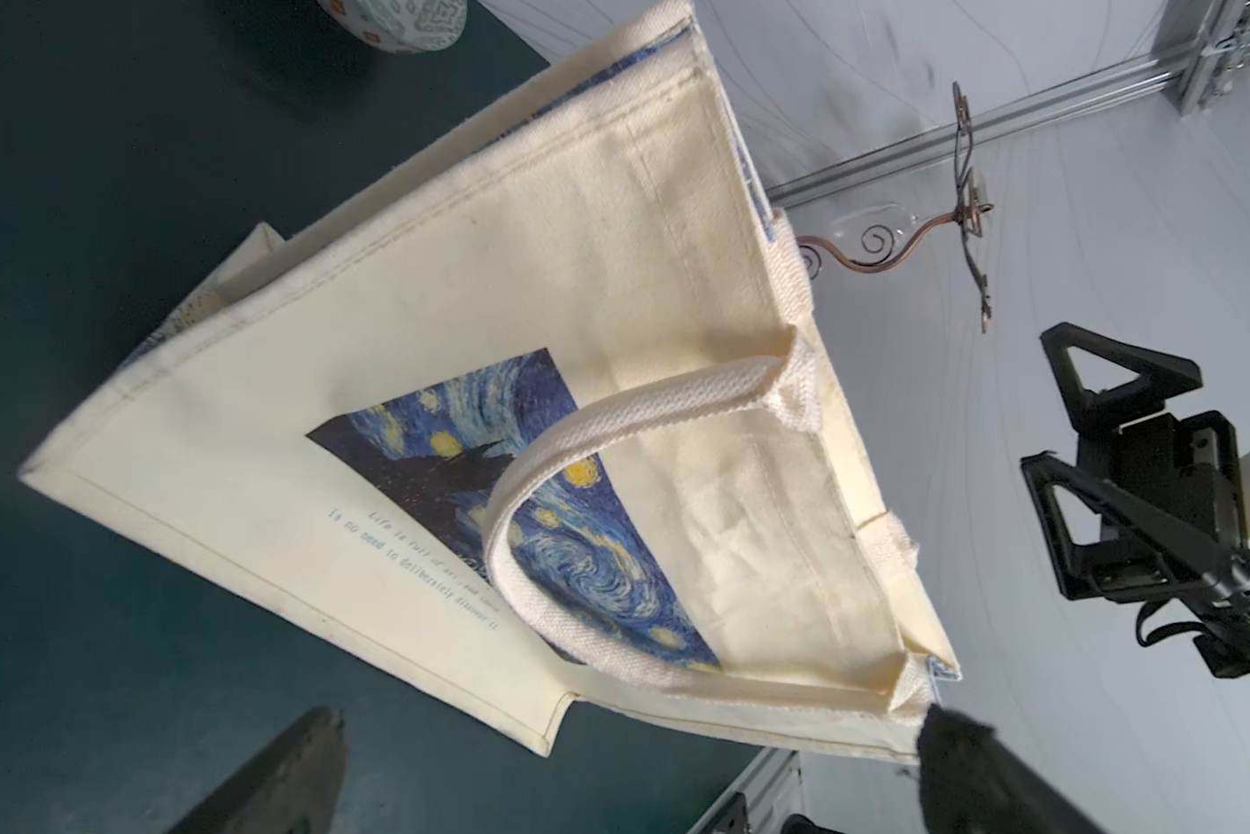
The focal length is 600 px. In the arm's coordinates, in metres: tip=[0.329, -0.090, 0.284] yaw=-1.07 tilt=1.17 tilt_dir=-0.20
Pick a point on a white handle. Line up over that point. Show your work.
White handle: pixel (763, 383)
Going straight down, the gripper lands at: (69, 677)
Offset right in the picture: about 0.070 m
Offset up in the picture: about 0.082 m
Picture right, in the arm's axes = (cos(yaw), sin(yaw)) = (cos(-1.07), sin(-1.07)) = (0.480, -0.877)
Picture up, in the arm's axes = (-sin(yaw), cos(yaw)) = (0.877, 0.480)
Move = offset right * picture right + offset up * picture up = 0.070 * (0.480, -0.877) + 0.082 * (0.877, 0.480) = (0.106, -0.022) m
Goal = tip + move = (0.329, -0.090) + (0.106, -0.022) = (0.435, -0.112) m
Length of the move = sqrt(0.106^2 + (-0.022)^2) = 0.108 m
Lined up before moving (within 0.02 m)? 0.108 >= 0.02, so no
